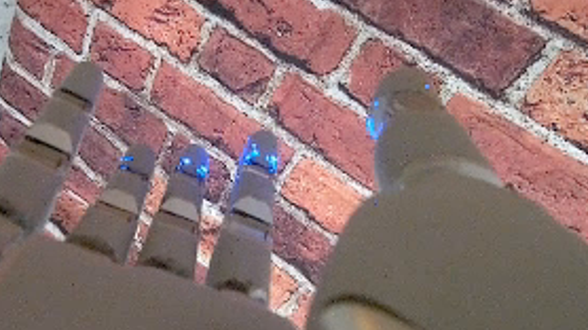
Prompt: Checking: how far is the spot at pixel x=127, y=72 from my camera right now?
A) 56.6 cm
B) 93.8 cm
C) 155.4 cm
Response: A

Prompt: how far between the spot at pixel x=292, y=24 and the spot at pixel x=254, y=41
A) 4.6 cm
B) 7.4 cm
Response: A

Prompt: What's the camera's distance to the spot at pixel x=517, y=136?
A) 99.4 cm
B) 68.4 cm
C) 47.1 cm
Response: C

Prompt: Q: distance between the spot at pixel x=309, y=17 and the spot at pixel x=180, y=39?
A) 15.3 cm
B) 4.1 cm
C) 29.3 cm
D) 8.0 cm
Response: A

Prompt: I want to know how far the spot at pixel x=233, y=9 is from the spot at pixel x=127, y=72.
A) 8.8 cm
B) 16.4 cm
C) 30.6 cm
Response: B

Prompt: Along the viewing direction, how far away is the spot at pixel x=180, y=39?
A) 25.5 cm
B) 110.5 cm
C) 12.2 cm
D) 53.1 cm
Response: D

Prompt: Would you say the spot at pixel x=233, y=9 sits under 20 cm away from the camera?
A) No
B) Yes
Response: A

Prompt: Report the depth value at the spot at pixel x=292, y=24.
A) 89.9 cm
B) 49.2 cm
Response: B

